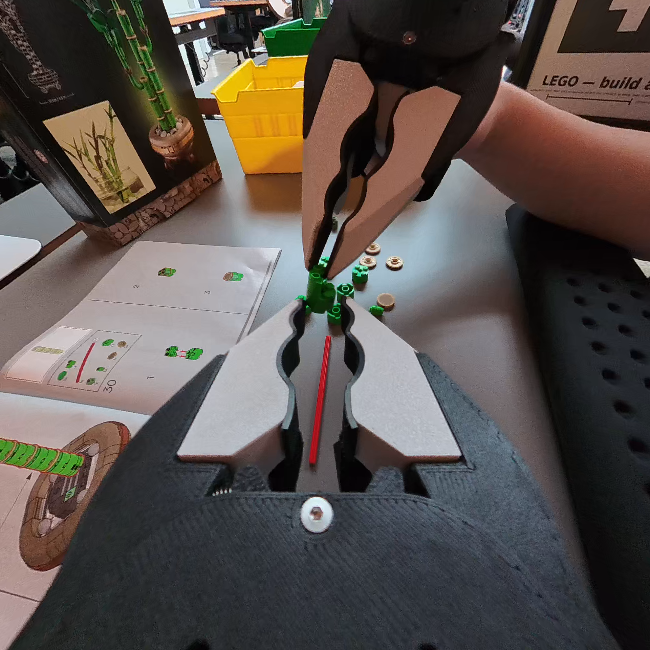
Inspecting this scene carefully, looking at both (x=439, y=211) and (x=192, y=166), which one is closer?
(x=439, y=211)

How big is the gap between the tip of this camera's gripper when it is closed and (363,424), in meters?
0.092

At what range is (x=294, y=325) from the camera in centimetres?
11.3

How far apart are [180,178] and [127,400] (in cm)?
29.6

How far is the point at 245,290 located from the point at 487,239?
263 mm

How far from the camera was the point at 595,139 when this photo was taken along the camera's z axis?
0.660ft

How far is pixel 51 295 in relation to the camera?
0.272 m

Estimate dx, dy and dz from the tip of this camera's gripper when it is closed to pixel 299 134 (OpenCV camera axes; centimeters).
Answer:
(-3.4, -24.5, 21.9)

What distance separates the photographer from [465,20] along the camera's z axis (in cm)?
12.2

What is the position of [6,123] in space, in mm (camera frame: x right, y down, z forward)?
(-273, -172, 233)

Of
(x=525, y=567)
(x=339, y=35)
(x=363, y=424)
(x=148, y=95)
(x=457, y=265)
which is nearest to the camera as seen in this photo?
(x=525, y=567)

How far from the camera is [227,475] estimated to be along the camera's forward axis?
0.063 metres

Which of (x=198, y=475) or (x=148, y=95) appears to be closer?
(x=198, y=475)

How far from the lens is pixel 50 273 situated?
294 millimetres

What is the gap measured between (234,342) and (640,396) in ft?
0.891

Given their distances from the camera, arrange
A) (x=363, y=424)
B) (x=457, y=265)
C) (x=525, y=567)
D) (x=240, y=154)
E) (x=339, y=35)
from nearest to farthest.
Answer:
(x=525, y=567) < (x=363, y=424) < (x=339, y=35) < (x=457, y=265) < (x=240, y=154)

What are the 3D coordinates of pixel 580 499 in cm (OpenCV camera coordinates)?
(13.5, 9.2, 14.4)

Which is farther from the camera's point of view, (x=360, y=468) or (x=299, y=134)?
(x=299, y=134)

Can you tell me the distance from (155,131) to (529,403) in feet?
1.475

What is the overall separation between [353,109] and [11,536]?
28.6 centimetres

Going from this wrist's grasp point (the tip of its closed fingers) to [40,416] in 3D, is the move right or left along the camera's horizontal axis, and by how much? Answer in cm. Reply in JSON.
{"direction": "left", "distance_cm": 19.0}

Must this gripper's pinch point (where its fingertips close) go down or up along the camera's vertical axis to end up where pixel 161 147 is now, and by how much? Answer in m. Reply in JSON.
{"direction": "up", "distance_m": 0.196}

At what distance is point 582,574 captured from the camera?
132 mm

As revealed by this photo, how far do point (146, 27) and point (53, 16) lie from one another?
87mm

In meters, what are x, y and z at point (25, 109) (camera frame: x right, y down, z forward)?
(-0.242, -0.175, 0.221)

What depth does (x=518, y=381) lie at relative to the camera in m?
0.195

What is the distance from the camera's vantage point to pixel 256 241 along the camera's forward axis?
31.4cm
